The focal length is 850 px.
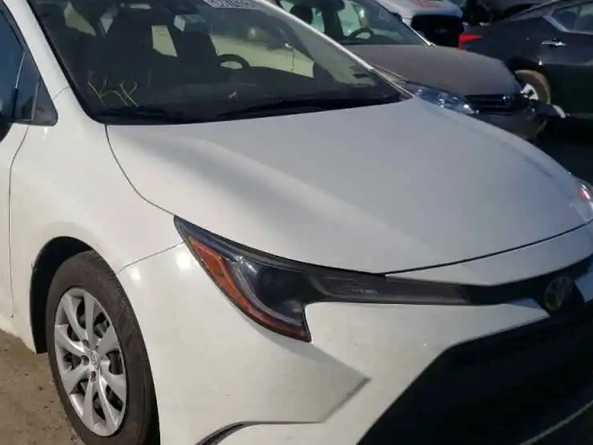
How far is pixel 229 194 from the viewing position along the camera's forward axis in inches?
97.5

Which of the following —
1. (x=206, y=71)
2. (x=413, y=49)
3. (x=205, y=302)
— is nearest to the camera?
(x=205, y=302)

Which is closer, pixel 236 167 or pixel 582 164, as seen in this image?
pixel 236 167

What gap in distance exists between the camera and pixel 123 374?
2612 mm

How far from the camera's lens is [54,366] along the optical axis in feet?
9.71

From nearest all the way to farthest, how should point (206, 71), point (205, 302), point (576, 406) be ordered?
point (205, 302), point (576, 406), point (206, 71)

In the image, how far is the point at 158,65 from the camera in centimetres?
333

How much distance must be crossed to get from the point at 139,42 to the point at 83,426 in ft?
4.96

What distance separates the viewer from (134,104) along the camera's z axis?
303 centimetres

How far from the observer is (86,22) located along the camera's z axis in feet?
10.9

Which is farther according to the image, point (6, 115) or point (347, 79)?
point (347, 79)

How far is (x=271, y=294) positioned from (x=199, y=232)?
11.2 inches

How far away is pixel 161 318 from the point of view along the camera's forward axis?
2.39 metres

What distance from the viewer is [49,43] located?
3130 millimetres

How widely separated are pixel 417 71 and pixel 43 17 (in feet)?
12.5

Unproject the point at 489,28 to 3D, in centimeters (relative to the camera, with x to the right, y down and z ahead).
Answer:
(202, -204, 917)

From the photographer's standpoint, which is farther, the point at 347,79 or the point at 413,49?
the point at 413,49

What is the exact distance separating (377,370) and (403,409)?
143 mm

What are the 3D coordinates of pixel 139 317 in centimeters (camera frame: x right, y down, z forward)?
(-46, 28, 245)

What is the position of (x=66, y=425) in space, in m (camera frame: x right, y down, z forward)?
(-0.85, 0.75, 3.08)

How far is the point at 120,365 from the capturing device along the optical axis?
2.64m

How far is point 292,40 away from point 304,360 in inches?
83.1

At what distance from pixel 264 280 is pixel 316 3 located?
5.92 meters
